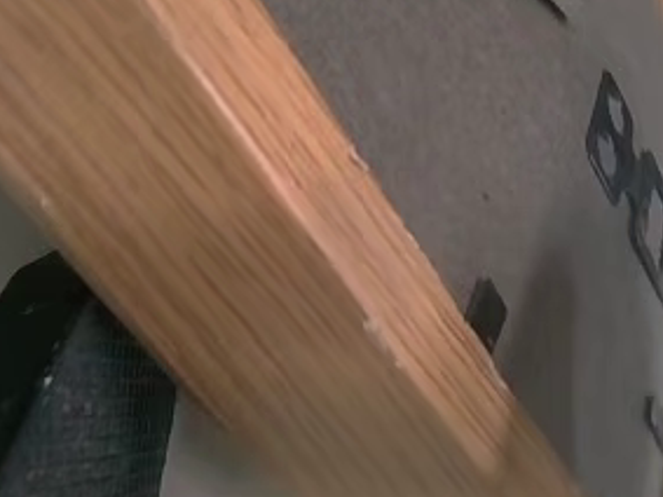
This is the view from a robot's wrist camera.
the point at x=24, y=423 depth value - 6.5 centimetres
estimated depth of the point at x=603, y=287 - 11.6 centimetres
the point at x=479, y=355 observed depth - 7.3 centimetres
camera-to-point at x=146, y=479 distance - 8.8 centimetres
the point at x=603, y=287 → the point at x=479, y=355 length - 4.9 centimetres
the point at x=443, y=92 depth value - 8.9 centimetres
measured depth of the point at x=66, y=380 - 7.0 centimetres
